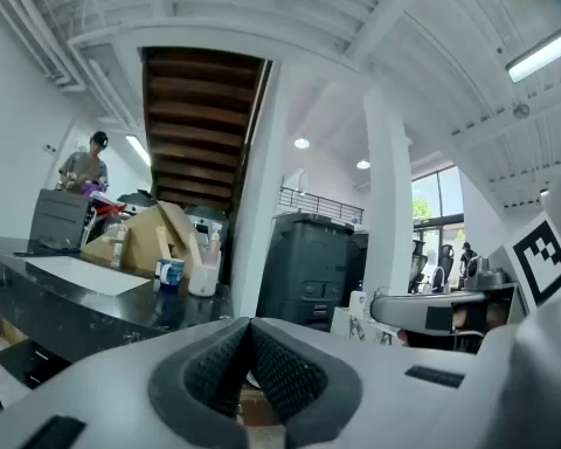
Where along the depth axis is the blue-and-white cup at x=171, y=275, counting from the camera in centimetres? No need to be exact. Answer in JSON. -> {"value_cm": 46}
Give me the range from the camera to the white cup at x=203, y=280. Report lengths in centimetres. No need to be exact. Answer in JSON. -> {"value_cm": 48}
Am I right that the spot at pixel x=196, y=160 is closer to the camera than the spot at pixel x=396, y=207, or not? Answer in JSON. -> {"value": false}
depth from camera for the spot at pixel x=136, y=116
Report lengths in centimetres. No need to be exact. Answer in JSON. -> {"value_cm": 193}
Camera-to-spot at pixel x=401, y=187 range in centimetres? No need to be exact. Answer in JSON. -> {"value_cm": 116}
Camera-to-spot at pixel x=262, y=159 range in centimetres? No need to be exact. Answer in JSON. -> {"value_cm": 126}
